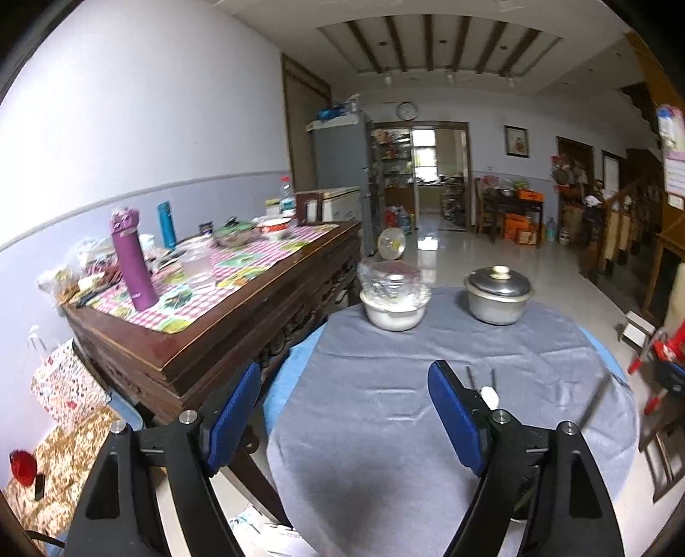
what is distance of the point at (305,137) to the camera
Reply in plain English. Relative to the camera, the point at (305,137) sits at a depth of 2.729 m.
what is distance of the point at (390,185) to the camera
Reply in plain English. Relative to the camera, the point at (390,185) sits at a depth of 4.576 m.
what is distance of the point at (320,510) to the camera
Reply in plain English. Relative to the camera, the point at (320,510) sits at a depth of 0.272 m.
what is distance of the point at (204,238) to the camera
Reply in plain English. Relative to the camera, the point at (204,238) sits at a depth of 0.943 m.
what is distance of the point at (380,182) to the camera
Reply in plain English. Relative to the camera, the point at (380,182) sits at a depth of 3.795 m.
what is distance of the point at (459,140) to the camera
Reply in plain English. Relative to the camera, the point at (459,140) sits at a depth of 3.877 m.
